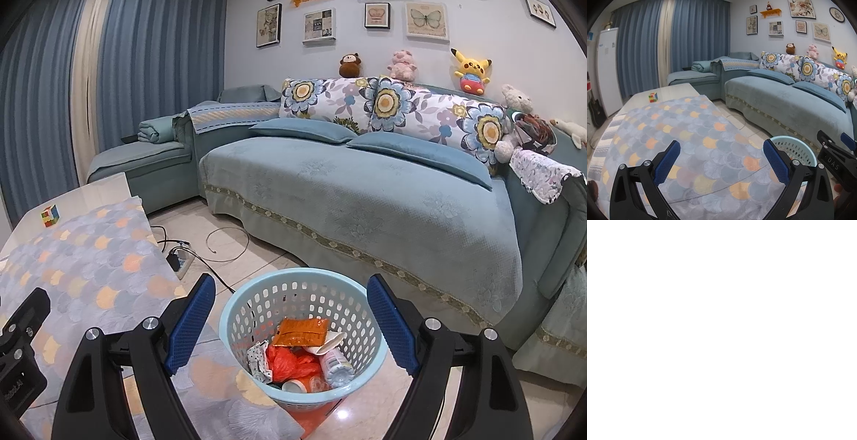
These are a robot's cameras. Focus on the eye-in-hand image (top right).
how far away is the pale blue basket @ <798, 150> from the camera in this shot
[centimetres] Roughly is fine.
38cm.
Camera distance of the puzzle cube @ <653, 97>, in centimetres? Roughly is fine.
63cm.
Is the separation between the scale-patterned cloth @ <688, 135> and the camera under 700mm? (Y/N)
Y.
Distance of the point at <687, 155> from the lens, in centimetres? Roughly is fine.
26cm.
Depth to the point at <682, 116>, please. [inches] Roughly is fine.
18in.
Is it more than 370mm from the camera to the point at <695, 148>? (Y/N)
N.
